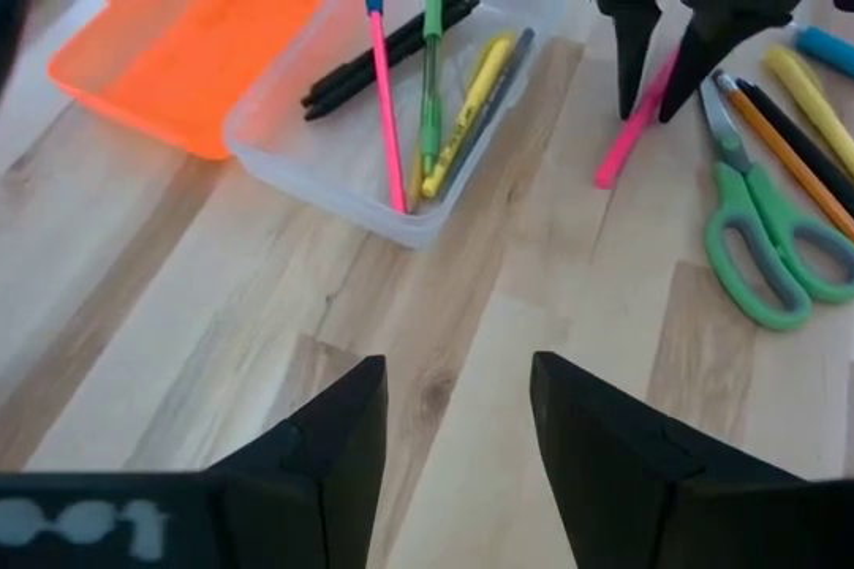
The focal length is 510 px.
If a hook dragged the orange lid located at (166, 57) horizontally until it lined up with the picture's centre, would it move right or left?

Right.

Suppose the orange pencil located at (805, 173) leans over sideways onto the green pen located at (430, 78). Which side of the orange pencil located at (805, 173) should be propped, right or left, camera's view?

Left.

Placing cropped thumbnails of the orange lid located at (166, 57) and the orange pencil located at (805, 173) side by side in their original left-to-right order, which would be at the right end, the orange lid located at (166, 57) or the orange pencil located at (805, 173)?

The orange pencil.

A caption banner slides in from one edge of the photo. From which edge, bottom or top, must it come to cover the orange lid located at (166, 57) before the orange pencil located at (805, 173)?

Top.

